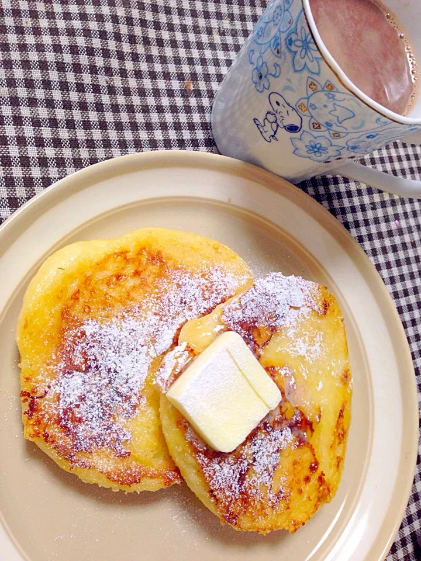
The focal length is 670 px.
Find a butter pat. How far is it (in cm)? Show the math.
Location: (225, 393)
Edge pixels: (216, 449), (234, 332)
Span in pixels = sqrt((234 - 216)**2 + (449 - 332)**2) = 118 px
Actual span ~ 5.5 cm
Depth = focal length * actual span / span in pixels = 670 * 5.5 / 118 = 31.2 cm
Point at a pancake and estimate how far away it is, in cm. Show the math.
Location: (114, 347)
Edge pixels: (68, 468), (159, 230)
Span in pixels = sqrt((159 - 68)**2 + (468 - 230)**2) = 255 px
Actual span ~ 12.5 cm
Depth = focal length * actual span / span in pixels = 670 * 12.5 / 255 = 32.8 cm
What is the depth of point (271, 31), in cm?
29.8
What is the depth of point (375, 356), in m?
0.390
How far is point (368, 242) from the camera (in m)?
0.427
